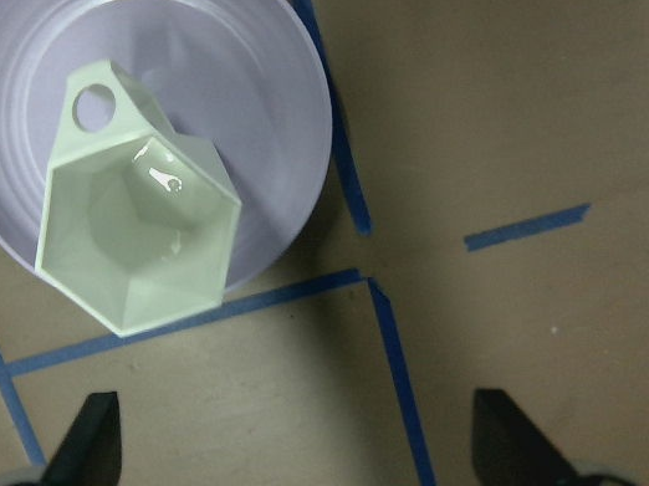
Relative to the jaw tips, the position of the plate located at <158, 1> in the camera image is higher.
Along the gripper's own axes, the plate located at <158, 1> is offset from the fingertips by 6.4 centimetres to the left, 14.2 centimetres up and 16.3 centimetres forward.
